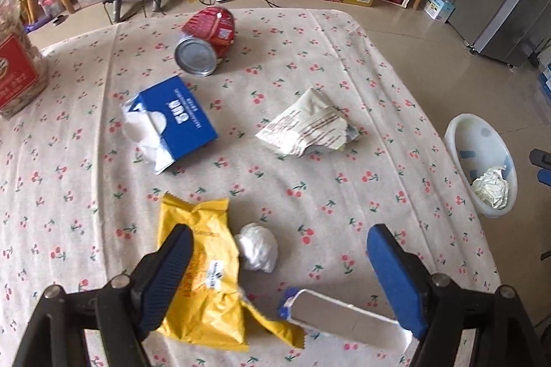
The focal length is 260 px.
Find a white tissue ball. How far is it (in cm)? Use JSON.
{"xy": [257, 247], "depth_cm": 18.9}
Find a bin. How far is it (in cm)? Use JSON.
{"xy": [473, 139], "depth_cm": 40.7}
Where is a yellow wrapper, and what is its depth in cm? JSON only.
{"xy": [201, 275], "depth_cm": 17.9}
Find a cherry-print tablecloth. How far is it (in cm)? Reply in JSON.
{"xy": [333, 63], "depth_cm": 32.6}
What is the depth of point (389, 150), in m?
0.278
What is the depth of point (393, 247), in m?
0.092
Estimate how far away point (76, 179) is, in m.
0.193
